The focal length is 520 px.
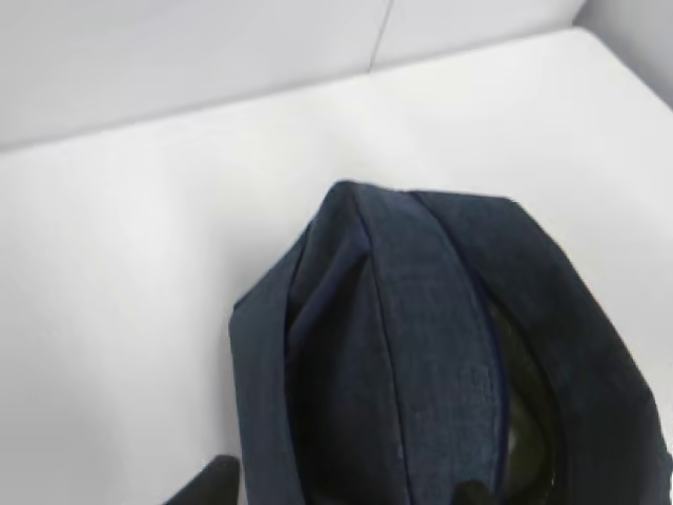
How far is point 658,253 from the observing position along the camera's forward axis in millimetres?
548

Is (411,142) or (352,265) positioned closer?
(352,265)

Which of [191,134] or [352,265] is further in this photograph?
[191,134]

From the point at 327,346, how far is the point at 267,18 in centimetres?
31.7

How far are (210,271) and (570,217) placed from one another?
369mm

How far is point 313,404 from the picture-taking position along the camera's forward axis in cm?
26.3

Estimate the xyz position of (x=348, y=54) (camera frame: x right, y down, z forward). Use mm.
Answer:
(13, -190, 544)

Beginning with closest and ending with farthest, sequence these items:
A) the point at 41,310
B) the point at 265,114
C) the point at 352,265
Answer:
the point at 352,265, the point at 41,310, the point at 265,114

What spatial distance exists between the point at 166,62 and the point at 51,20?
96 millimetres

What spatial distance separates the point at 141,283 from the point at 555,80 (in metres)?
0.543

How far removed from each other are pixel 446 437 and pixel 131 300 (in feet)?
0.885

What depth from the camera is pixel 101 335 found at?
1.217 ft

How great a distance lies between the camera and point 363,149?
20.24 inches

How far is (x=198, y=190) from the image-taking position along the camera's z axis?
0.446m

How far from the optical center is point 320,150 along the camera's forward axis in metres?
0.500

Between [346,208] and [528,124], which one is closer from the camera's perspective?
[346,208]

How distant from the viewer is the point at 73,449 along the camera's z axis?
33.3cm

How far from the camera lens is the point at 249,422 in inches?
12.12

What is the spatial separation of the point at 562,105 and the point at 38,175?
22.14 inches

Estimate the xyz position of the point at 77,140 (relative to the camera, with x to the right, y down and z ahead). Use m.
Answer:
(-0.219, -0.080, 0.441)

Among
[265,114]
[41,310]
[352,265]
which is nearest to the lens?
[352,265]

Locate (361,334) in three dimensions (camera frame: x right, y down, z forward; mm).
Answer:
(11, 44, 230)

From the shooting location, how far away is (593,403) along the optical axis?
0.246 meters
